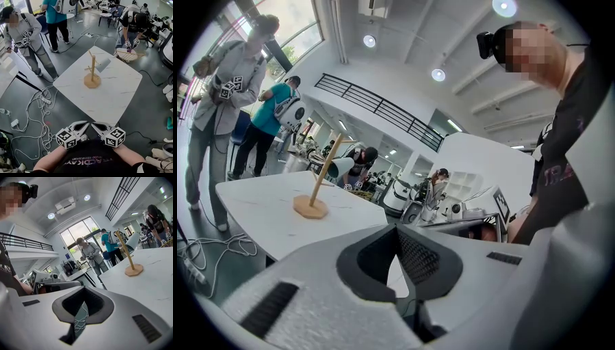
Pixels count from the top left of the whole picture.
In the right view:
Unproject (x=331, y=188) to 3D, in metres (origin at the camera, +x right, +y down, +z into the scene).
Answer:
(-0.472, 0.104, 0.674)

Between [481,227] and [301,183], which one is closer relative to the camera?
[481,227]

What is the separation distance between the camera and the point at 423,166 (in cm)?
424.8

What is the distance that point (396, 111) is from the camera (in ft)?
11.713

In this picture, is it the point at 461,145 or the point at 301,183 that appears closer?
the point at 301,183

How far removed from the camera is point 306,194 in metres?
0.421

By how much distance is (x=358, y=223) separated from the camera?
0.472 meters

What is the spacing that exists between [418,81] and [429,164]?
3675 millimetres

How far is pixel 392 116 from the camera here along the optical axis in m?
3.601

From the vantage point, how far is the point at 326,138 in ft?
15.716

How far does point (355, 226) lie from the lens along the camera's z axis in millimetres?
431

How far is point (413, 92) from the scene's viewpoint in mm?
3531

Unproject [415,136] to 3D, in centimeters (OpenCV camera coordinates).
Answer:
(71.4, -146.8, 385.4)

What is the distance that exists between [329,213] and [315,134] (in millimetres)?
6297

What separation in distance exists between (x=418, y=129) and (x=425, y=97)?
56.04 inches

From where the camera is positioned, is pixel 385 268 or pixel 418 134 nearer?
pixel 385 268

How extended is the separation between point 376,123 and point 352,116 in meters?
0.955
